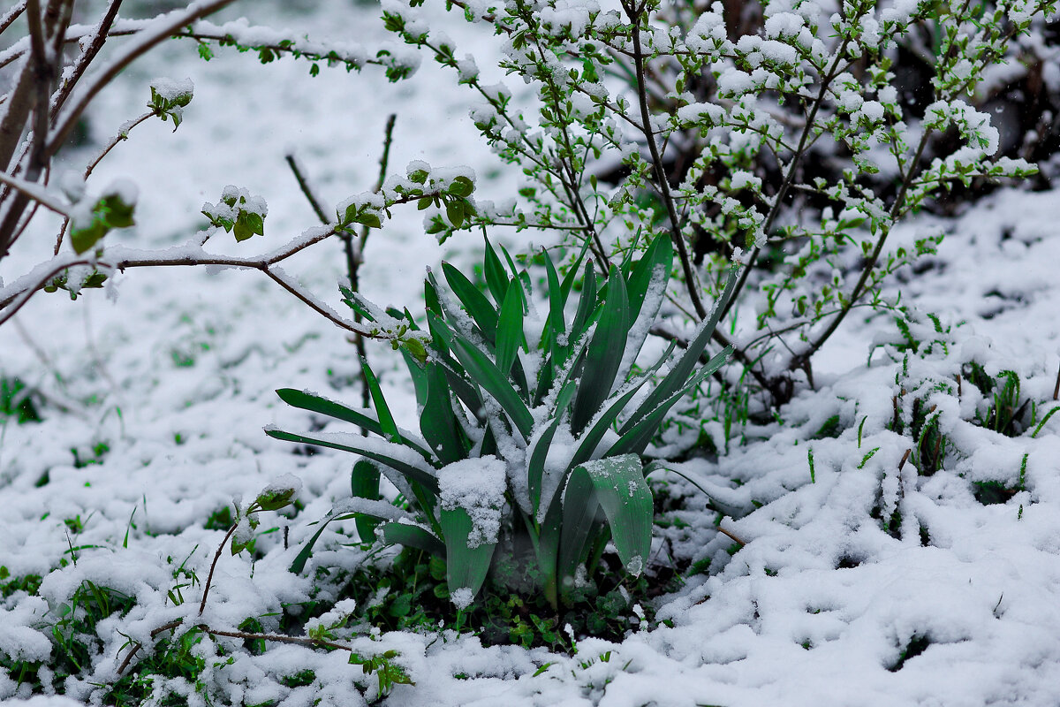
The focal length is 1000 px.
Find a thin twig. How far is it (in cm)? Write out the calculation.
Location: (791, 170)
Endpoints: (723, 318), (848, 38)
Size in the image = sqrt((848 - 723)**2 + (318 - 38)**2) = 307 px
Real size ~ 27.2 cm
Distance = focal length * real size / size in the image = 1000 * 27.2 / 307 = 88.6 cm
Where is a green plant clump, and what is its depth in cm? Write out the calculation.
Location: (521, 424)
Endpoints: (296, 570), (735, 275)
Size in the image = sqrt((735 - 296)**2 + (570 - 275)**2) = 529 px
Real size ~ 42.1 cm
Distance = focal length * real size / size in the image = 1000 * 42.1 / 529 = 79.6 cm
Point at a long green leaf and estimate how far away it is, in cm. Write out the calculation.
Location: (369, 452)
Endpoints: (267, 429), (436, 479)
Size in the image = sqrt((436 - 267)**2 + (479 - 429)**2) = 176 px
Real size ~ 13.9 cm
Distance = focal length * real size / size in the image = 1000 * 13.9 / 176 = 79.0 cm
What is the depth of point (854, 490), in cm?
83.7
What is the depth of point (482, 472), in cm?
77.1
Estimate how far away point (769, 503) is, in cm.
87.9
